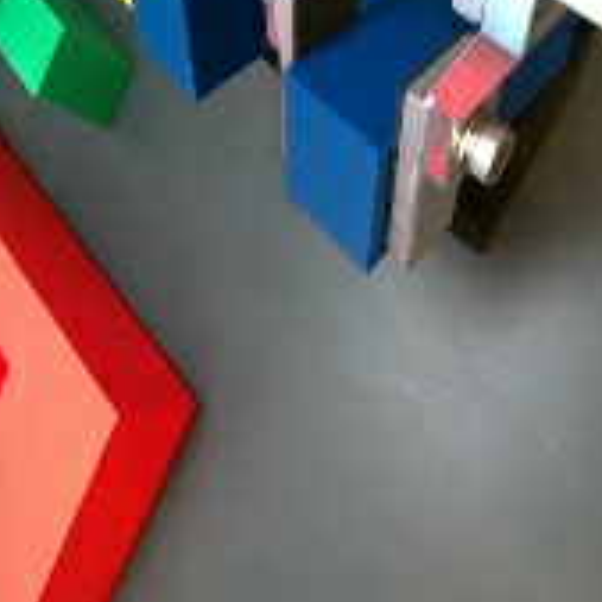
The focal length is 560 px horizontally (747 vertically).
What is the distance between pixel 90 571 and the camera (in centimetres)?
26.7

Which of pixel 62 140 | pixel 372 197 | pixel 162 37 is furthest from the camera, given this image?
pixel 62 140

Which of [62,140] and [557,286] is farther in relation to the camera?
[62,140]

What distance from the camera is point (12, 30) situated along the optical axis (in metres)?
0.28

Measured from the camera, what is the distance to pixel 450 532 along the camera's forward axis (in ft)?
0.70

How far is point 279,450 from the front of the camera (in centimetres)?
25.2

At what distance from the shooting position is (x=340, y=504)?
9.31 inches

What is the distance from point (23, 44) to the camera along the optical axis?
0.917 feet

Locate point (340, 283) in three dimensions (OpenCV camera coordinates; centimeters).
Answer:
(1.7, -0.6, 24.1)

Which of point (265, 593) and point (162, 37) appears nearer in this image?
point (162, 37)

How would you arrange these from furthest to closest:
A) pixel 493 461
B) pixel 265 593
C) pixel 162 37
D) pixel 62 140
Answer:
pixel 62 140
pixel 265 593
pixel 493 461
pixel 162 37

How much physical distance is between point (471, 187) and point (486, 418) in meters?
0.07

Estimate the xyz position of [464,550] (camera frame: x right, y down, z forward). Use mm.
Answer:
(63, 72, 211)

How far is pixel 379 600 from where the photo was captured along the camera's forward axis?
0.23 m

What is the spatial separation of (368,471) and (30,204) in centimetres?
21.5

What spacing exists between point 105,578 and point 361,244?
0.21 meters

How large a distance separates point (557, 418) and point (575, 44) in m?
0.10

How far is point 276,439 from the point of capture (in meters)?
0.25

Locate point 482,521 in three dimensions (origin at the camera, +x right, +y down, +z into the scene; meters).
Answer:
(0.069, 0.063, 0.208)

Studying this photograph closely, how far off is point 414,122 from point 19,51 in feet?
0.79

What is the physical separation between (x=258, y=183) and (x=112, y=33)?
0.12m

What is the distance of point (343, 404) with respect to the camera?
0.780ft

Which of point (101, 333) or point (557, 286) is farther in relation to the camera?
point (101, 333)
